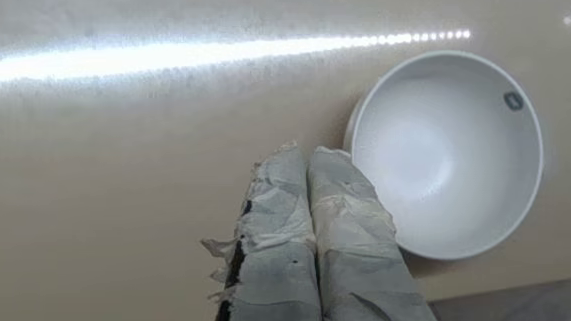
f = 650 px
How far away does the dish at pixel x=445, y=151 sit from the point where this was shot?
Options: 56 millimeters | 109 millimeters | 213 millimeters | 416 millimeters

416 millimeters

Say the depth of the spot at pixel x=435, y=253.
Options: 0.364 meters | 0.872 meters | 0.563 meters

0.364 meters

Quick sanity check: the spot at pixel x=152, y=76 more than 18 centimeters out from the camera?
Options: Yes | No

Yes

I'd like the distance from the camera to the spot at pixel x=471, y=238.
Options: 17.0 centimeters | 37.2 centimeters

37.2 centimeters

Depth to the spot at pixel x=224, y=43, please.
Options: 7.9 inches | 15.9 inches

15.9 inches

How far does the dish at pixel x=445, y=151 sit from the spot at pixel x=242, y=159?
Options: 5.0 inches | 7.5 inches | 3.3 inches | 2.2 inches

5.0 inches

